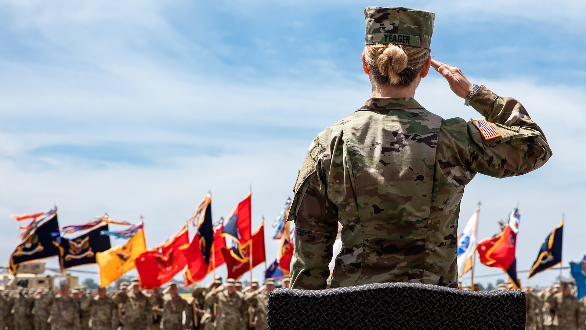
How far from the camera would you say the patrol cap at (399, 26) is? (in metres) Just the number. 2.22
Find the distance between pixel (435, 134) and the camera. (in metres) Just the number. 2.14
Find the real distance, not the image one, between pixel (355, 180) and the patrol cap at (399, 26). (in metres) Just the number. 0.43
